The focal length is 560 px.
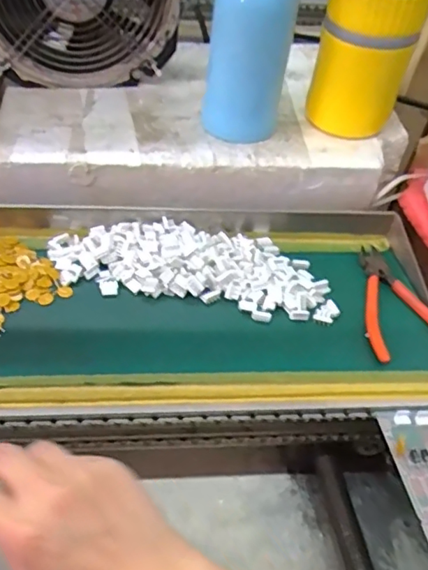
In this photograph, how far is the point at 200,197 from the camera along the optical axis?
0.590 meters

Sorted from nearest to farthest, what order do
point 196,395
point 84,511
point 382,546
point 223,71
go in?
point 84,511 → point 196,395 → point 382,546 → point 223,71

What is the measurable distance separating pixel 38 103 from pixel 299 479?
1.549ft

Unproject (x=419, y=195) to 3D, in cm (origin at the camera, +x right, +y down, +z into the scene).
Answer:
(21.4, -9.4, 60.6)

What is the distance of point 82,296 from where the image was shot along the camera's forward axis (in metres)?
0.484

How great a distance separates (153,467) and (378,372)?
0.212 meters

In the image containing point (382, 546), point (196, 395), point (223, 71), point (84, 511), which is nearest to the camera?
point (84, 511)

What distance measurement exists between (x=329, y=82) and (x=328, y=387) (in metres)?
0.310

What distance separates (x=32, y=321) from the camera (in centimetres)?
45.5

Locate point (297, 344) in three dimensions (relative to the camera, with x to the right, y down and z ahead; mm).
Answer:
(70, 50, 485)

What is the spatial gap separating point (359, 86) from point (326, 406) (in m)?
0.323

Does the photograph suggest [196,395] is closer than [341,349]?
Yes

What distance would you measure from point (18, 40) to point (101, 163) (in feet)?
0.539

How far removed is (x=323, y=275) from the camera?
539 millimetres

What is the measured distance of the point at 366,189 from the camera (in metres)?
0.602

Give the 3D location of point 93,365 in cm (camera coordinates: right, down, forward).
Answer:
(-9.8, 6.5, 44.6)

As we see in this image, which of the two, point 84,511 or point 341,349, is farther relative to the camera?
point 341,349

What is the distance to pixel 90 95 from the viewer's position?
24.39 inches

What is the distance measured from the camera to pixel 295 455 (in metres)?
0.525

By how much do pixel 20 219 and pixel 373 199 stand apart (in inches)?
14.42

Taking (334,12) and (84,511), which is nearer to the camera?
(84,511)

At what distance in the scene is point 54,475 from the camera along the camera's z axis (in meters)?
0.287

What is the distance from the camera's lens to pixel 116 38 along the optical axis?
0.593m
